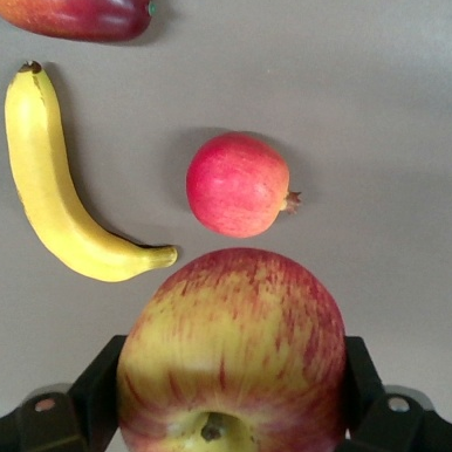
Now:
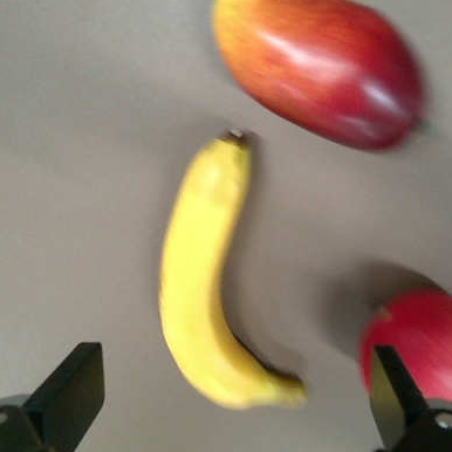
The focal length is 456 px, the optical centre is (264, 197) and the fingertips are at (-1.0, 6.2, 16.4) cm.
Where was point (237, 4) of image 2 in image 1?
out of view
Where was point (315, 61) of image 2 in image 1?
out of view
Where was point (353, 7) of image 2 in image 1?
out of view
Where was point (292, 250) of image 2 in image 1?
[118, 144]
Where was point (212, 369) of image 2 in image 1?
[92, 257]
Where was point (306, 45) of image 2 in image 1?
out of view
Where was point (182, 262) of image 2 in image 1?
[28, 177]
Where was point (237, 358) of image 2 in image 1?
[110, 244]
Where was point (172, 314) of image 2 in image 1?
[41, 222]
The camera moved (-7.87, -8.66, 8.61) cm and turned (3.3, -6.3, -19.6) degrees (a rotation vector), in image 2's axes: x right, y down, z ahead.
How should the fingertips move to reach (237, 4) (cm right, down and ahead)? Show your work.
In image 1: out of view, so can't triangulate
Depth ~ 21.8 cm
Right of the camera = (x - centre x) * depth / focal length = (237 - 264) * 21.8 / 456 = -1.3 cm
Down from the camera = (y - centre y) * depth / focal length = (4 - 197) * 21.8 / 456 = -9.2 cm
Offset = (right, down, depth) - fingertips = (-1.3, -9.2, 21.8) - (-1.0, 6.2, 16.4) = (-0.3, -15.4, 5.4) cm
Would closing now pinch that exact spot? no
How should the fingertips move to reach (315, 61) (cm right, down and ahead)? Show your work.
In image 1: out of view, so can't triangulate
Depth ~ 20.9 cm
Right of the camera = (x - centre x) * depth / focal length = (315 - 264) * 20.9 / 456 = 2.3 cm
Down from the camera = (y - centre y) * depth / focal length = (61 - 197) * 20.9 / 456 = -6.2 cm
Offset = (right, down, depth) - fingertips = (2.3, -6.2, 20.9) - (-1.0, 6.2, 16.4) = (3.3, -12.4, 4.5) cm
Would closing now pinch that exact spot? no
